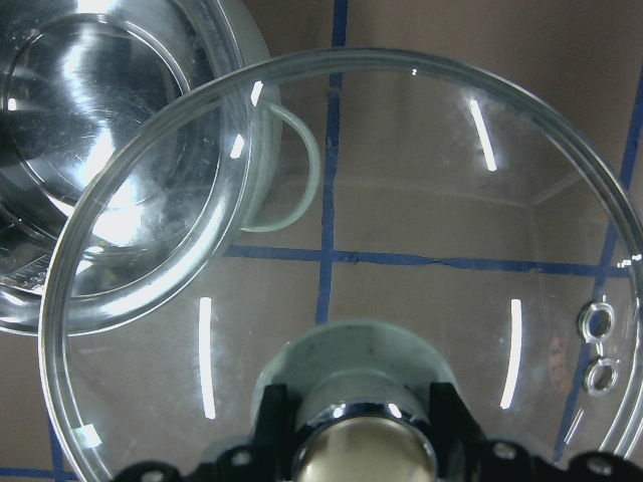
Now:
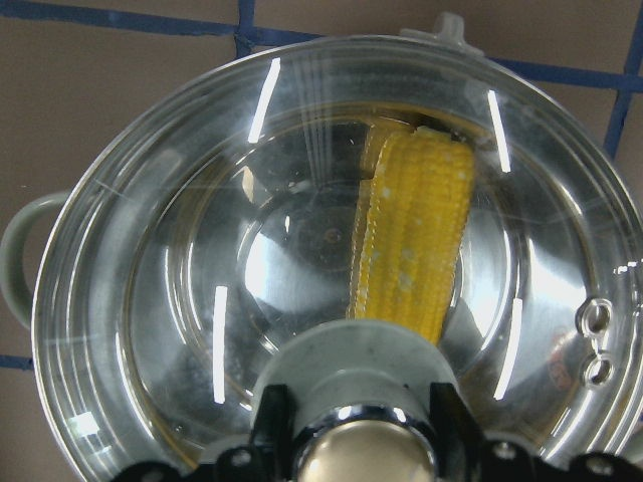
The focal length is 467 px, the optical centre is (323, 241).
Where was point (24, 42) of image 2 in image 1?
out of view
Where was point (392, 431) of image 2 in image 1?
moved
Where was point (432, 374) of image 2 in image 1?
moved
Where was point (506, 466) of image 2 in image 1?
on the gripper
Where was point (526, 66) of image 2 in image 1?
out of view
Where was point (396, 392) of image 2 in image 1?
moved
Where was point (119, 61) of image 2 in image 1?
out of view
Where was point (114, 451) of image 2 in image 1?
out of view
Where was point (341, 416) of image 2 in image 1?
moved
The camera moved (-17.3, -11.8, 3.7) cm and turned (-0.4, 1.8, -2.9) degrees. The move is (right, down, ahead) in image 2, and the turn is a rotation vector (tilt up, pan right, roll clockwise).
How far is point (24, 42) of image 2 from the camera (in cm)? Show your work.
Match in image 1: out of view, so can't triangulate
Depth ≈ 28.0 cm
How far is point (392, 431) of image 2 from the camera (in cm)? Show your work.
Match in image 1: it moved, so can't triangulate
Depth ≈ 12.2 cm
